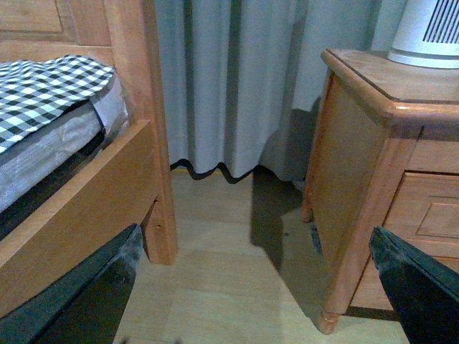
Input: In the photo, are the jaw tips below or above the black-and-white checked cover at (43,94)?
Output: In the photo, the jaw tips are below the black-and-white checked cover at (43,94).
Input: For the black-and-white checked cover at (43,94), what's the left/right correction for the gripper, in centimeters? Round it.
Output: Relative to the jaws, the side-to-side position of the black-and-white checked cover at (43,94) is 23 centimeters left.
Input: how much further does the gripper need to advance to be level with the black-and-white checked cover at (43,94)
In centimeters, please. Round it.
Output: For the fingertips to be even with the black-and-white checked cover at (43,94), the arm must advance 26 centimeters.
